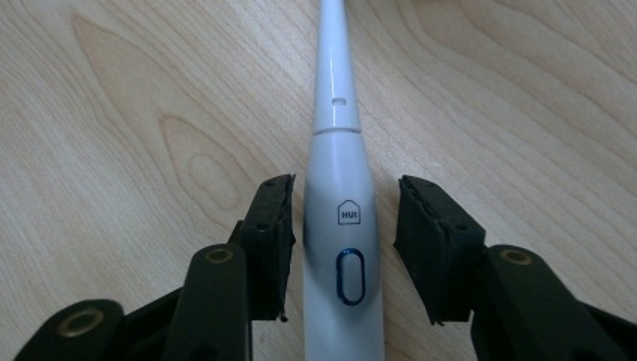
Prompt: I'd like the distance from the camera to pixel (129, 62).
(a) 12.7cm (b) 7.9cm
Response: (a) 12.7cm

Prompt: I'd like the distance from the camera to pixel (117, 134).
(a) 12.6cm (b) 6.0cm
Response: (a) 12.6cm

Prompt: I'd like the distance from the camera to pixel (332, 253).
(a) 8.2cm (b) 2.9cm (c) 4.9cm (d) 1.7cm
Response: (a) 8.2cm

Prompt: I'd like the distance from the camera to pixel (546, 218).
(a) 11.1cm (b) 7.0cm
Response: (a) 11.1cm

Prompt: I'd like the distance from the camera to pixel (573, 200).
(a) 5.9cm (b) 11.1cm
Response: (b) 11.1cm

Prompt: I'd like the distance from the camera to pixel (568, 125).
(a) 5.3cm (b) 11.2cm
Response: (b) 11.2cm

